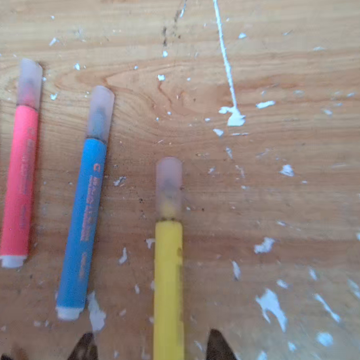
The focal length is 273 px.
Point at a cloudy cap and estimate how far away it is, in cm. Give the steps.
Pixel: (100, 113)
Endpoints: (97, 139), (104, 86)
Span in pixels = sqrt((104 - 97)^2 + (139 - 86)^2) = 53 px
True span ≈ 3.6 cm
Depth = focal length * true span / span in pixels = 273 * 3.6 / 53 = 18.5 cm
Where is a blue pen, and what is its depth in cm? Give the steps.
Pixel: (83, 219)
Endpoints: (68, 320), (108, 88)
Span in pixels = sqrt((108 - 68)^2 + (320 - 88)^2) = 235 px
True span ≈ 13.6 cm
Depth = focal length * true span / span in pixels = 273 * 13.6 / 235 = 15.8 cm
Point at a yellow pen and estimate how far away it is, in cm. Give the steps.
Pixel: (166, 294)
Endpoints: (153, 300), (183, 300)
Span in pixels = 183 - 153 = 30 px
True span ≈ 1.5 cm
Depth = focal length * true span / span in pixels = 273 * 1.5 / 30 = 13.7 cm
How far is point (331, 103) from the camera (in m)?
0.17
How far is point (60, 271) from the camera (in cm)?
16.6
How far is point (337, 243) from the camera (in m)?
0.15
